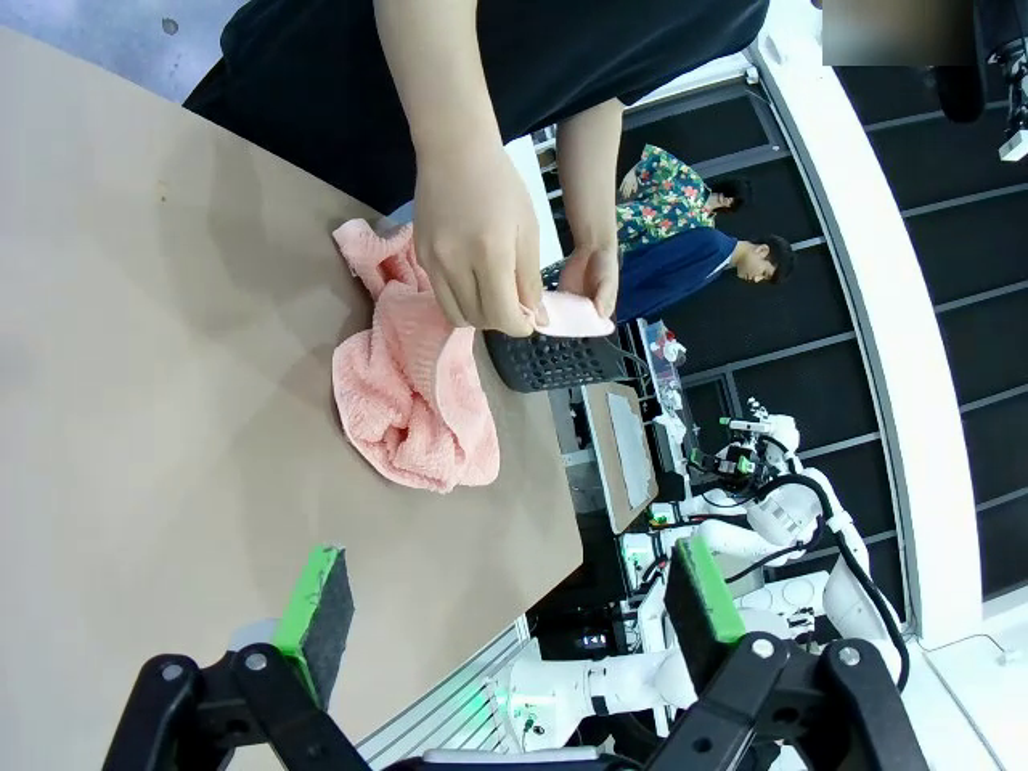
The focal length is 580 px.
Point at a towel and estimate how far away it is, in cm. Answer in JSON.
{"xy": [421, 378], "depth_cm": 63.4}
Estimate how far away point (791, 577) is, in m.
4.28
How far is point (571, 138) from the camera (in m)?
0.79
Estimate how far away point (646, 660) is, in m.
0.98
